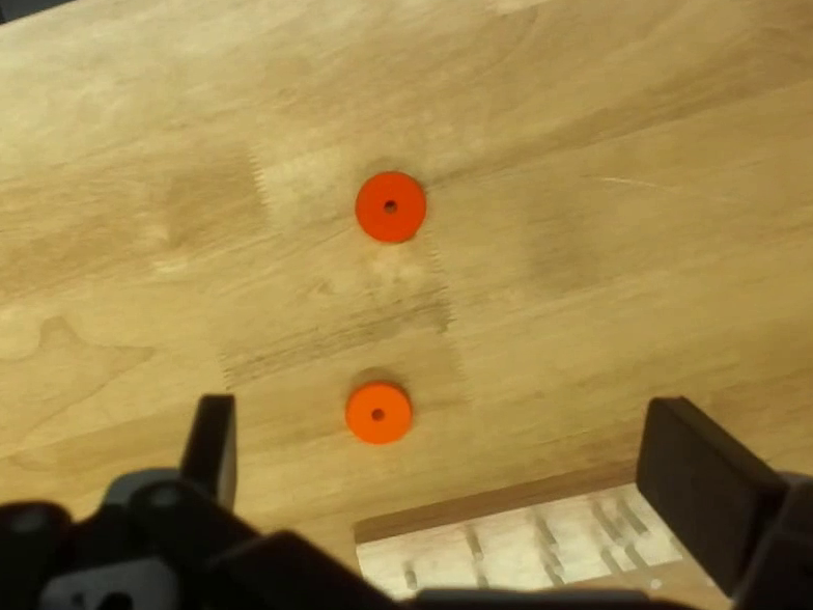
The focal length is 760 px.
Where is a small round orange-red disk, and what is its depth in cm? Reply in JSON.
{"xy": [391, 199], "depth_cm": 39.9}
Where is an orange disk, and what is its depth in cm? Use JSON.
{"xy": [377, 404], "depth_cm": 41.8}
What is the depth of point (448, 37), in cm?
39.0
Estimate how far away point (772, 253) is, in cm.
40.6
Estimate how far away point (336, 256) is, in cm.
41.6
